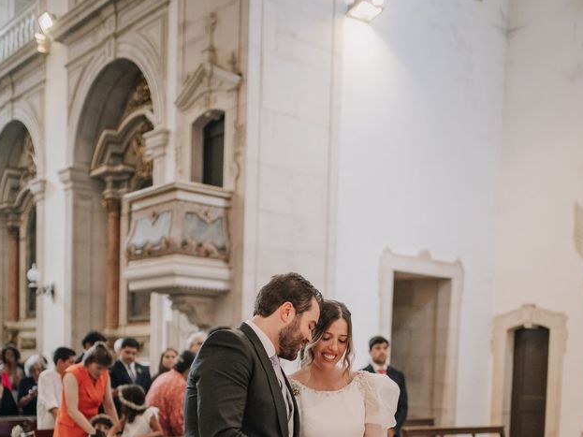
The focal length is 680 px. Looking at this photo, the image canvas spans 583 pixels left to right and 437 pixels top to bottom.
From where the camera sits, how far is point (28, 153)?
1401 cm

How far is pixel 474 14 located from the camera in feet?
32.0

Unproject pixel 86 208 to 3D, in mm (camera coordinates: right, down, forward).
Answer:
(-3407, -171, 11266)

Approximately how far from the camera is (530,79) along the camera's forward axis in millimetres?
9797

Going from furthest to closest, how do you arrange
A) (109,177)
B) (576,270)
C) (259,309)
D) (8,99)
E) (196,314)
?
(8,99)
(109,177)
(576,270)
(196,314)
(259,309)

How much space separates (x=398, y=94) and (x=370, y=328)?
299 centimetres

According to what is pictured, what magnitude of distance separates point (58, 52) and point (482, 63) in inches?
275

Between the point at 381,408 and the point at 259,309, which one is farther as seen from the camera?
the point at 381,408

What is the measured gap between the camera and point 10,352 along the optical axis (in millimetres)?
8486

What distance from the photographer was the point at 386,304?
8.24m

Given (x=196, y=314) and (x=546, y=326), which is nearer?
(x=196, y=314)

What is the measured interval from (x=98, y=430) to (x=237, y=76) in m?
4.12

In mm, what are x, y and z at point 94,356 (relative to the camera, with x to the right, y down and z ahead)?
(-1362, 956, 4671)

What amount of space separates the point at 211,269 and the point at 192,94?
2239 mm

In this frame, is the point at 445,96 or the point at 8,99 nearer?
the point at 445,96

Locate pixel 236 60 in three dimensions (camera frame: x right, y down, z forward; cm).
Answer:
(-60, -173, 739)

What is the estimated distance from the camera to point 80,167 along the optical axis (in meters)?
11.1

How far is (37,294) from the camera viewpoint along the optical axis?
456 inches

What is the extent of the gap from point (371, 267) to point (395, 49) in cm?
280

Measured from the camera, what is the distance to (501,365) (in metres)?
9.62

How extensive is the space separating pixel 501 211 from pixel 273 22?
15.0 ft

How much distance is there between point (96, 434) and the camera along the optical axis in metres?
4.40

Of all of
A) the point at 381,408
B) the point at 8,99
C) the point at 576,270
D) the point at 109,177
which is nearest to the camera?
the point at 381,408
